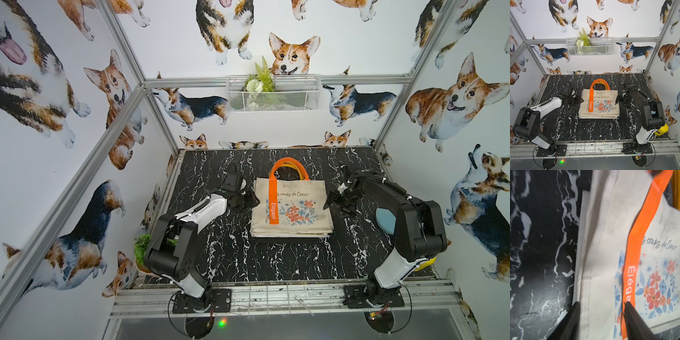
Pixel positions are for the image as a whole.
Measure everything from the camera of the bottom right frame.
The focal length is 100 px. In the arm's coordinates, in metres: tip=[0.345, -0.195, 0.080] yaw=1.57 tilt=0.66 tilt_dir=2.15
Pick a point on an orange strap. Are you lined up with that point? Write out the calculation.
Orange strap: at (636, 243)
Where the gripper would land, going straight down: (587, 290)
Offset right in the picture ≈ 0.086 m
Offset up in the picture ≈ 0.056 m
Picture right, in the arm's axes = (cos(yaw), sin(yaw)) = (cos(1.57), sin(1.57)) = (0.001, 1.000)
Picture up, in the arm's axes = (-sin(yaw), cos(yaw)) = (-1.000, 0.001)
Move = offset right × picture right + offset up × picture up = 0.086 × (0.001, 1.000) + 0.056 × (-1.000, 0.001) = (-0.056, 0.086) m
Target = tip + move = (0.345, -0.195) + (-0.056, 0.086) = (0.289, -0.109) m
Length of the move = √((-0.056)² + 0.086²) = 0.103 m
Lined up (within 0.02 m)? 0.103 ≥ 0.02, so no
